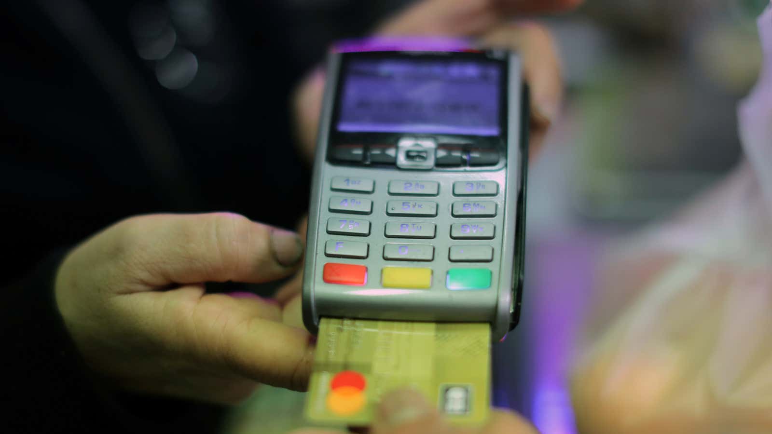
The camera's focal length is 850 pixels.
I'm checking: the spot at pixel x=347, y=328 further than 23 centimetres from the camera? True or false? True.
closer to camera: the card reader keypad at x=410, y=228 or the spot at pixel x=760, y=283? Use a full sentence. In this photo, of the card reader keypad at x=410, y=228 and the spot at pixel x=760, y=283, the one closer to the camera is the card reader keypad at x=410, y=228.
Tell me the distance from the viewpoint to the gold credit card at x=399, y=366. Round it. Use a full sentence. The gold credit card at x=399, y=366 has a depth from the camera of 28 centimetres.
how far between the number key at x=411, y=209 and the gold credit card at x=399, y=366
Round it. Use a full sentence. The distance from the number key at x=411, y=209 to the gold credit card at x=399, y=366 is 6 centimetres.
